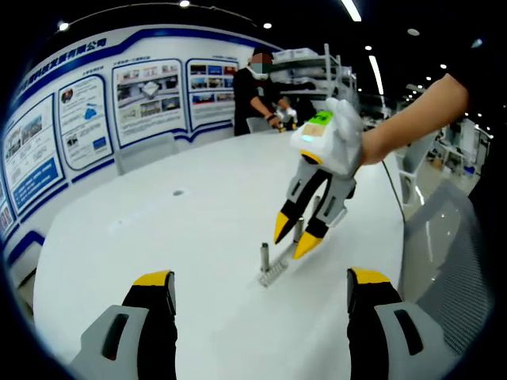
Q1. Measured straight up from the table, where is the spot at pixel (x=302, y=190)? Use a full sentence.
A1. Relative to the table, the height of the spot at pixel (x=302, y=190) is 0.119 m.

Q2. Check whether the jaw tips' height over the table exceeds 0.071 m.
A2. Yep.

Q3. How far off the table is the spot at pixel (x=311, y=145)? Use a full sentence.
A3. Measured up from the table, the spot at pixel (x=311, y=145) is at 0.191 m.

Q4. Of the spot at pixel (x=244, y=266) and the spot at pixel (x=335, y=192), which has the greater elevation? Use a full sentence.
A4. The one that's higher is the spot at pixel (x=335, y=192).

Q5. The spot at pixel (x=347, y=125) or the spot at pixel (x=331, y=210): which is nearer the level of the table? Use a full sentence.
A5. Of the spot at pixel (x=347, y=125) and the spot at pixel (x=331, y=210), the spot at pixel (x=331, y=210) is lower.

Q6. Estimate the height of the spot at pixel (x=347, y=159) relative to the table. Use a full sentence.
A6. The spot at pixel (x=347, y=159) is 0.179 m above the table.

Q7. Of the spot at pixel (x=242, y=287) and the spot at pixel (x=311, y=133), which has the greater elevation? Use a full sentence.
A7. Of the spot at pixel (x=242, y=287) and the spot at pixel (x=311, y=133), the spot at pixel (x=311, y=133) is higher.

